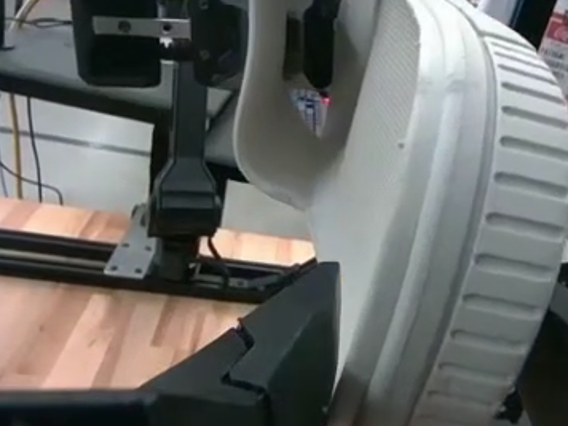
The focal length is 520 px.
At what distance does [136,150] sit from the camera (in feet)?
10.28

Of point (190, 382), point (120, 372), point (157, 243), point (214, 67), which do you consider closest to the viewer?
point (190, 382)

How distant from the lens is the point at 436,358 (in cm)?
8.0

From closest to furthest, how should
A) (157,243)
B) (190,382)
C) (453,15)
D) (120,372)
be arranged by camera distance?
(190,382) → (453,15) → (120,372) → (157,243)

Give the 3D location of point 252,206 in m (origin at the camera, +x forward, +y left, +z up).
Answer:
(2.279, 0.122, 0.029)

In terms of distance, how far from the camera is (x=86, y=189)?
8.854 feet

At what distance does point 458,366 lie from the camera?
0.261 feet

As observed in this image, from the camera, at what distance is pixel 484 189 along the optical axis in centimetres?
7.4

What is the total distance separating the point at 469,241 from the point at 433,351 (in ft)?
0.06

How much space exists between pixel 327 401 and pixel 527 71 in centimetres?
6.6

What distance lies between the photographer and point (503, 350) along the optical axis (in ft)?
0.25

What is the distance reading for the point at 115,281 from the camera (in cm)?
72.4

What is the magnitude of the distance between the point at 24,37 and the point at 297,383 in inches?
47.76

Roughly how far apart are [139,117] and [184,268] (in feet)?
1.17

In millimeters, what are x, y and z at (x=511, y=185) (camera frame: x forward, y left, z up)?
(74, -34, 4)

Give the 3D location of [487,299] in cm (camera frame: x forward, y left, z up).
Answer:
(7.6, -3.1, -1.3)

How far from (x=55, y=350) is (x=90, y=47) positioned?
0.45 m

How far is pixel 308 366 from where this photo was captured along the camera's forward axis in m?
0.08

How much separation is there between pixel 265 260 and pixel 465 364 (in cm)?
75.0

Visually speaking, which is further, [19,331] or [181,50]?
[19,331]

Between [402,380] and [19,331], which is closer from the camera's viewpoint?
[402,380]

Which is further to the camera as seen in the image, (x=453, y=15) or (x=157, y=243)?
(x=157, y=243)

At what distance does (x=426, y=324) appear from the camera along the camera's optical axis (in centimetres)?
7.9
